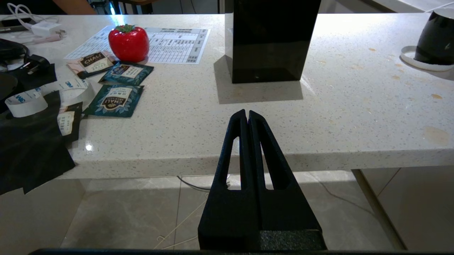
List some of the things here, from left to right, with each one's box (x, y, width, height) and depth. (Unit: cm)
black cloth: [0, 91, 75, 104]; 29.8 cm
black cup: [0, 73, 20, 41]; 39.5 cm
white tape roll: [5, 79, 90, 39]; 34.8 cm
white charger: [31, 21, 35, 16]; 57.4 cm
green tea bag packet: [83, 85, 60, 32]; 37.7 cm
green tea bag packet: [99, 62, 55, 24]; 43.6 cm
red tomato: [108, 24, 41, 38]; 45.1 cm
black box: [225, 0, 96, 83]; 38.0 cm
white tape roll: [400, 46, 54, 26]; 52.0 cm
black cup: [415, 8, 39, 57]; 46.3 cm

